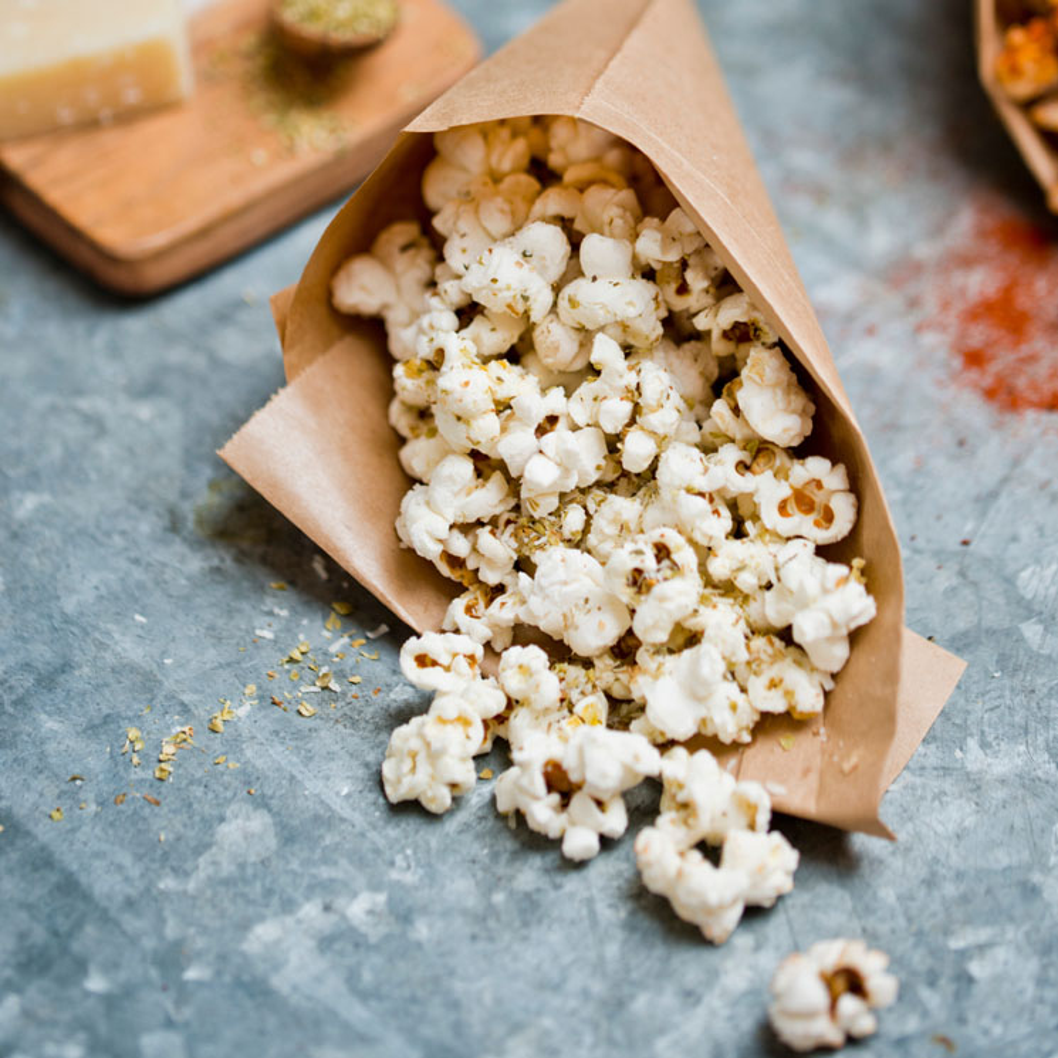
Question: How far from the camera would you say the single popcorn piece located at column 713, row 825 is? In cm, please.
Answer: 33.0 cm

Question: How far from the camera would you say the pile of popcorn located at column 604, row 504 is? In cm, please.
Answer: 35.7 cm

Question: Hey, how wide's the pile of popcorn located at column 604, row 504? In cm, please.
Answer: 9.2 cm

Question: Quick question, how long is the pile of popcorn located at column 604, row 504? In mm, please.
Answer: 175 mm

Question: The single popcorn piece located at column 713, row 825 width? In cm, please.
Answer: 3.5 cm

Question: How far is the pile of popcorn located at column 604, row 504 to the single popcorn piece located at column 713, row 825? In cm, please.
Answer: 7.1 cm

